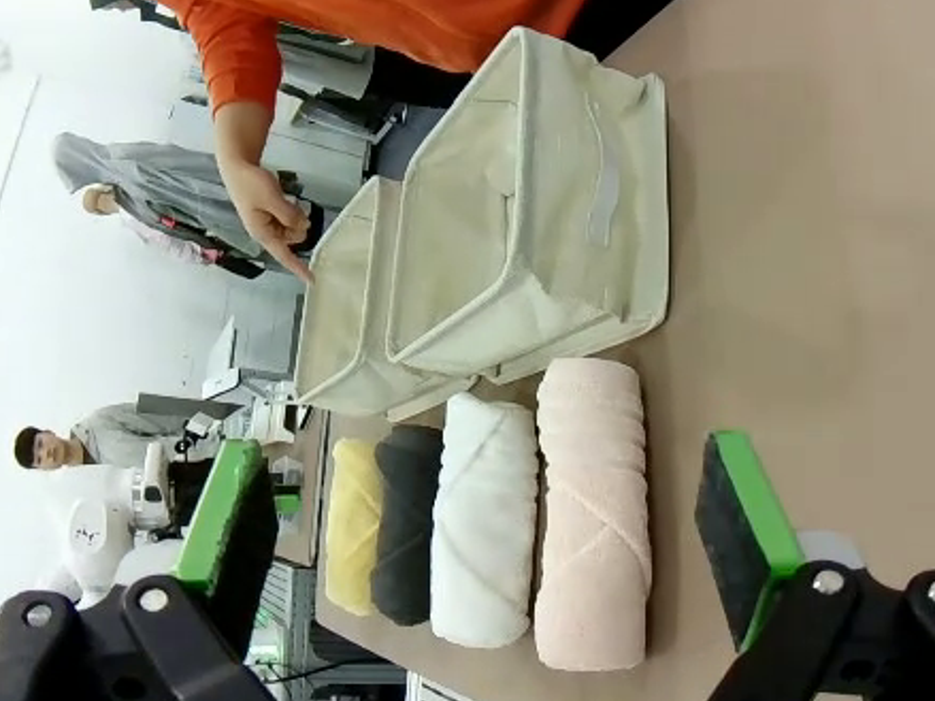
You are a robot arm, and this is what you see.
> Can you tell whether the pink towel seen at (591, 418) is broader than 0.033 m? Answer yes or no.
yes
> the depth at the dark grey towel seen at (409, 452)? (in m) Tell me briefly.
0.777 m, roughly.
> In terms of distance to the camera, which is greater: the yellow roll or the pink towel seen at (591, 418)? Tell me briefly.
Probably the yellow roll.
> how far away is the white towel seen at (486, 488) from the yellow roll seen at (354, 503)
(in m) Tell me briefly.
0.375 m or so.
